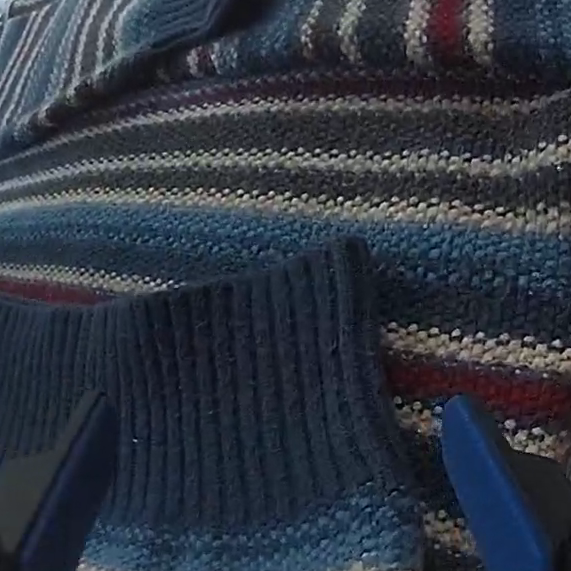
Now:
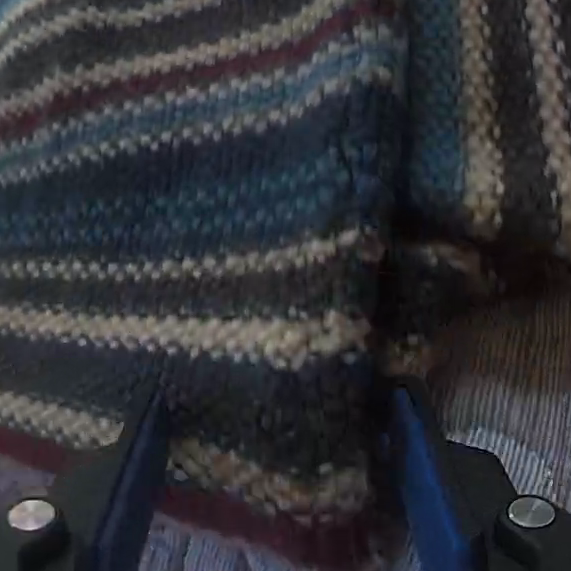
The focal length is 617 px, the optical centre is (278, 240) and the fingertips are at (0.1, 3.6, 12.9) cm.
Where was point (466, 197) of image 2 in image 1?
out of view
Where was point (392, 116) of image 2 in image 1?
[538, 15]
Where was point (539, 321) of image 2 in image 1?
out of view
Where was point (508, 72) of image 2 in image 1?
out of view
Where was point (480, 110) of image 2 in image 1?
out of view
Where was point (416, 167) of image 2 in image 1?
[567, 36]
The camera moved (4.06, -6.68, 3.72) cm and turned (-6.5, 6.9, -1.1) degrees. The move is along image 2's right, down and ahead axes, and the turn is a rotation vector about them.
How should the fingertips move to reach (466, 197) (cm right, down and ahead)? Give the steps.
Match in image 1: out of view, so can't triangulate
Depth ≈ 13.1 cm
Right of the camera = (x - centre x) · depth / focal length = (466 - 278) · 13.1 / 617 = 4.0 cm
Down from the camera = (y - centre y) · depth / focal length = (197 - 240) · 13.1 / 617 = -0.9 cm
Offset = (right, down, depth) - fingertips = (4.0, -0.9, 13.1) - (0.1, 3.6, 12.9) = (3.9, -4.5, 0.2) cm
Between the fingers? no
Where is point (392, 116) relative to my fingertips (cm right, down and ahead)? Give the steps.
Match in image 1: (538, 15)
Lens distortion: too large to triangulate
Depth ≈ 13.9 cm
Right of the camera = (x - centre x) · depth / focal length = (392 - 278) · 13.9 / 617 = 2.6 cm
Down from the camera = (y - centre y) · depth / focal length = (116 - 240) · 13.9 / 617 = -2.8 cm
Offset = (right, down, depth) - fingertips = (2.6, -2.8, 13.9) - (0.1, 3.6, 12.9) = (2.5, -6.4, 1.0) cm
Between the fingers? no
